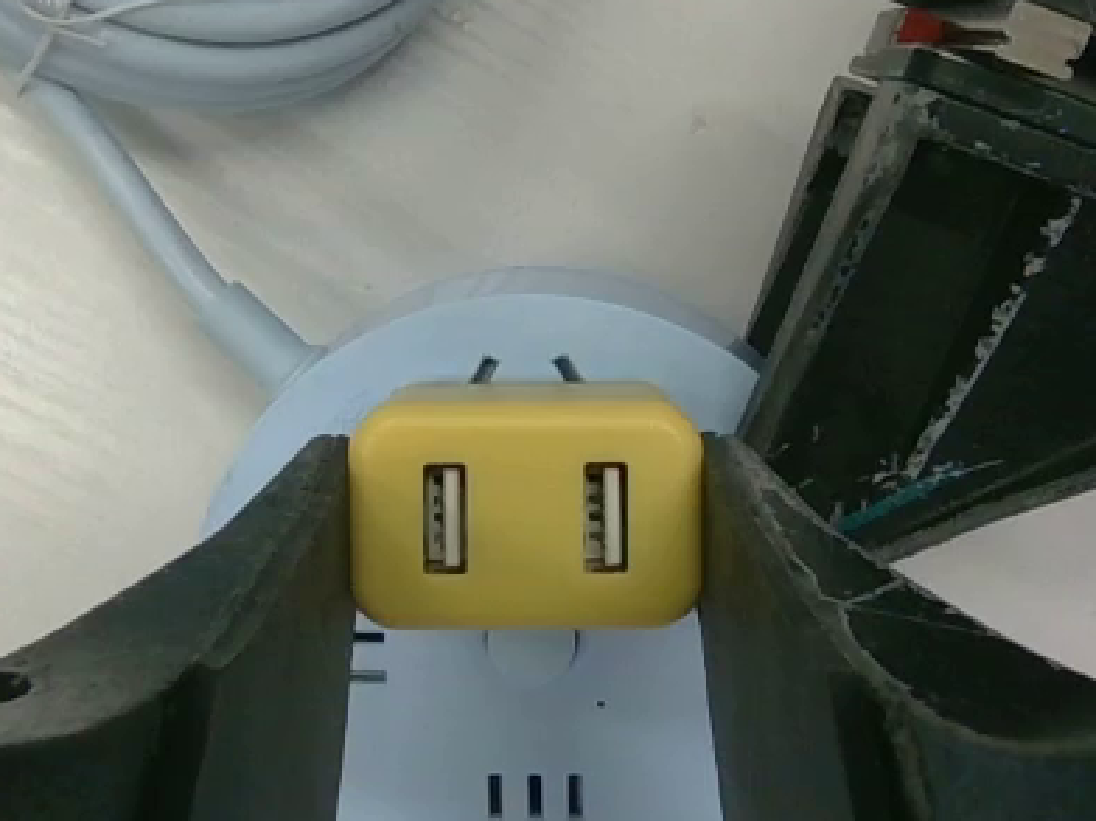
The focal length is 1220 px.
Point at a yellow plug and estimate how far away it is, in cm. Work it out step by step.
Position in the image: (525, 486)
Edge pixels: (526, 385), (526, 626)
Size in the image = 626 - 385 = 241 px
Real size: about 2.7 cm
Depth = focal length * real size / size in the image = 1220 * 2.7 / 241 = 13.7 cm
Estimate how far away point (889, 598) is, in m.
0.09
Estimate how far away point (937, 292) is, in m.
0.15
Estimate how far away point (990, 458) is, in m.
0.16
